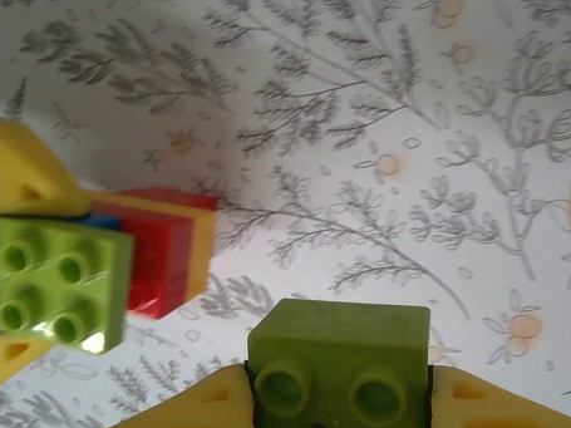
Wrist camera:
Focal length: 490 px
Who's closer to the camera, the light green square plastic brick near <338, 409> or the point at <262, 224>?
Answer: The light green square plastic brick near <338, 409>.
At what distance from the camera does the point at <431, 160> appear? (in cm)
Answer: 20.5 cm.
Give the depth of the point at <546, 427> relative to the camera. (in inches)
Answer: 2.6 in.
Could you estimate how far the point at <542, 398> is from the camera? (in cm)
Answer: 21.0 cm.
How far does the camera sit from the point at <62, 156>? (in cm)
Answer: 25.2 cm.
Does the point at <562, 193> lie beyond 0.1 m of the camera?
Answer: Yes.
